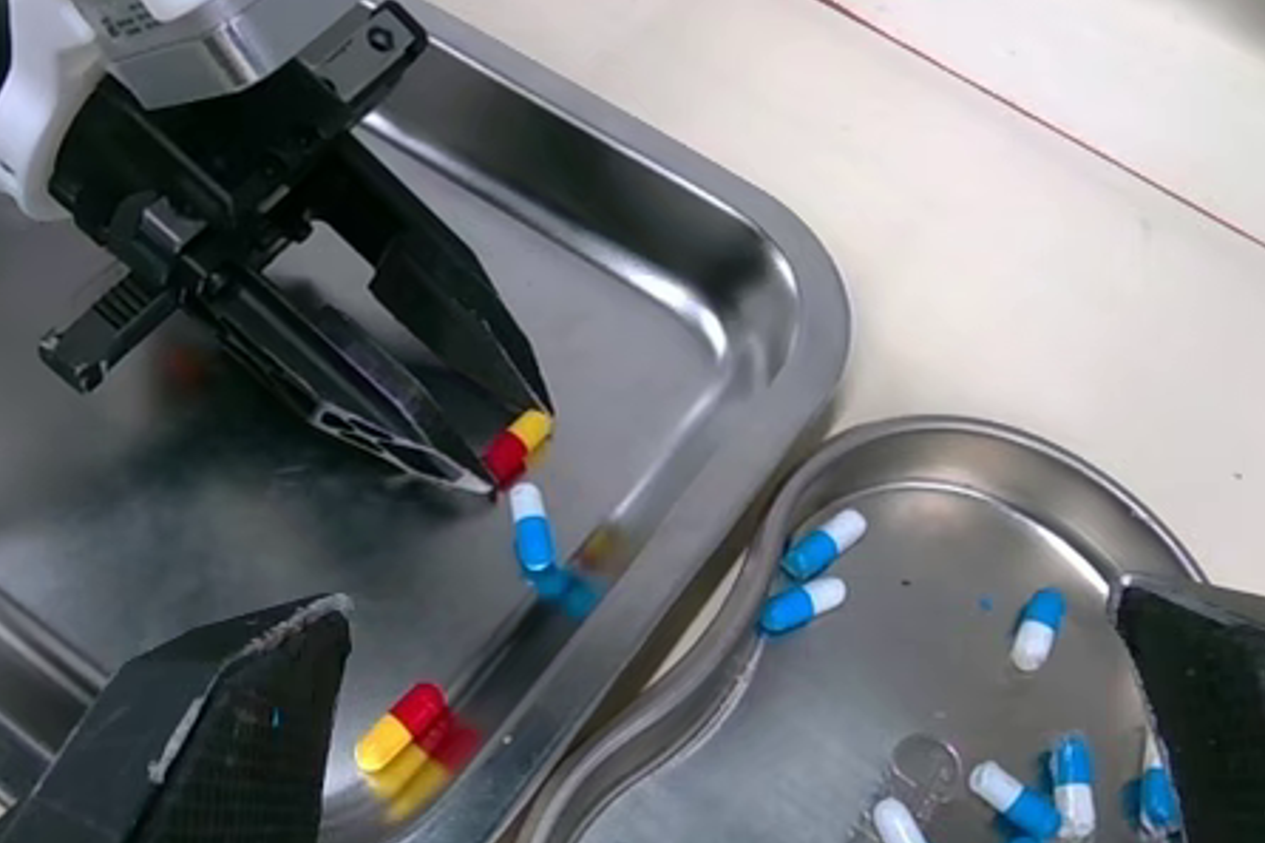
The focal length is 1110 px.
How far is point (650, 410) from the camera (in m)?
0.267
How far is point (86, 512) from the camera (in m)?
0.238
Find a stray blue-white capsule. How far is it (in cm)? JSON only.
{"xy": [1022, 804], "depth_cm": 22.0}
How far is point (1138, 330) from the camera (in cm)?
29.3
